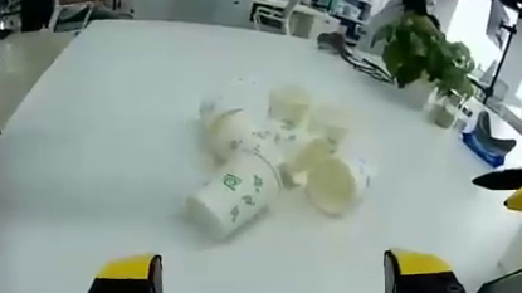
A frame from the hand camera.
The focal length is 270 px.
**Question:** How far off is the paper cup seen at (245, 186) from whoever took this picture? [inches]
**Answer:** 10.1 in

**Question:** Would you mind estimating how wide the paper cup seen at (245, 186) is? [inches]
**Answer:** 2.1 in

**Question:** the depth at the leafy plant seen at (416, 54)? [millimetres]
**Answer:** 695 mm

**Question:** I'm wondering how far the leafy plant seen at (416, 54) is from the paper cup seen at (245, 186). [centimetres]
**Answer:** 70.0 cm

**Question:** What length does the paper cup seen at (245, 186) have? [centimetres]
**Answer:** 9.7 cm

